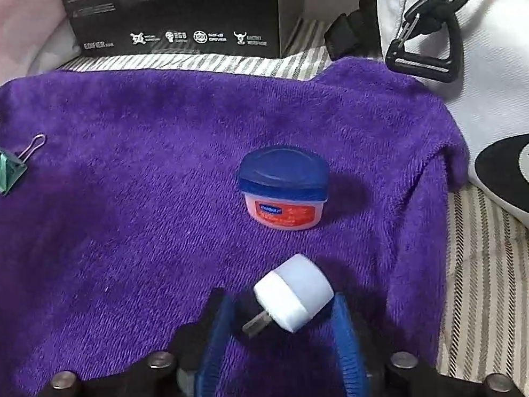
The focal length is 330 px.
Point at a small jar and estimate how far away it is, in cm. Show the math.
Pixel: (282, 181)
Edge pixels: (238, 185), (327, 189)
Span in pixels = sqrt((327 - 238)^2 + (189 - 185)^2) = 89 px
Physical span ≈ 3.5 cm
Depth = focal length * physical span / span in pixels = 330 * 3.5 / 89 = 13.0 cm
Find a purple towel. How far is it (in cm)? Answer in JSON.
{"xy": [80, 271], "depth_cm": 13.9}
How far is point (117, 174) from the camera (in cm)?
17.1
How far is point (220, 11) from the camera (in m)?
0.208
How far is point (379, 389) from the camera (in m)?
0.070
